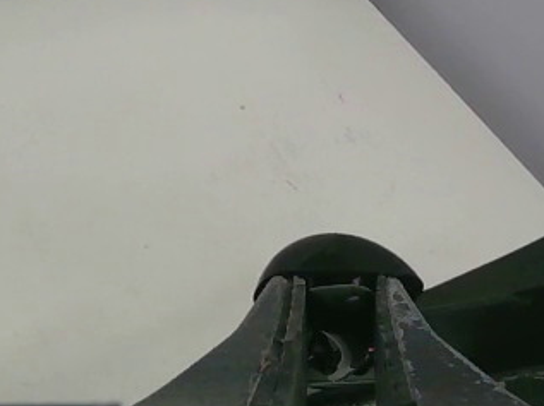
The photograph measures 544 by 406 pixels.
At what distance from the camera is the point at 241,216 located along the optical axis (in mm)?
556

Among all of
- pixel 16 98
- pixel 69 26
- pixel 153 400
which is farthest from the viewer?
pixel 69 26

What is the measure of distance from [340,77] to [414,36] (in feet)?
0.647

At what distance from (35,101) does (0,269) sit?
164mm

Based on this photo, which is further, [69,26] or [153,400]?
[69,26]

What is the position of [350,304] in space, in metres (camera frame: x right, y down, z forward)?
(0.018, 0.023, 0.149)

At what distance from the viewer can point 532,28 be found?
73.2cm

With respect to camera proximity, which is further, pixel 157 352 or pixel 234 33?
pixel 234 33

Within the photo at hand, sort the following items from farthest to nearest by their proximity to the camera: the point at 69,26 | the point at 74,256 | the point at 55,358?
1. the point at 69,26
2. the point at 74,256
3. the point at 55,358

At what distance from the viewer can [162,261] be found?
0.506 metres

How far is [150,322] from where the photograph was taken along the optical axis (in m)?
0.470

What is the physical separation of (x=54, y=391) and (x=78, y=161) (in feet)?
0.625

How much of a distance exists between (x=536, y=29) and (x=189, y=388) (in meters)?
0.743

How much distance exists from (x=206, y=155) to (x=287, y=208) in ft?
0.273

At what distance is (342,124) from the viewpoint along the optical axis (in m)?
0.676

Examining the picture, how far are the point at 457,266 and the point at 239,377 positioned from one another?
1.757 feet

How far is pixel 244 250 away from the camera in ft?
1.753

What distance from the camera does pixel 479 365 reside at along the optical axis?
198mm

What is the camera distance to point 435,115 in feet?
2.420

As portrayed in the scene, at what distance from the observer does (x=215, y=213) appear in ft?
1.806

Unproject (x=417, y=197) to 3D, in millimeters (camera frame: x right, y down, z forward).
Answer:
(142, -5, 641)

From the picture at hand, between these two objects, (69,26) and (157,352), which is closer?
(157,352)

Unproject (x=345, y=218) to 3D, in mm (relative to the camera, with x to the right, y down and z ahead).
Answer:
(66, 14, 591)
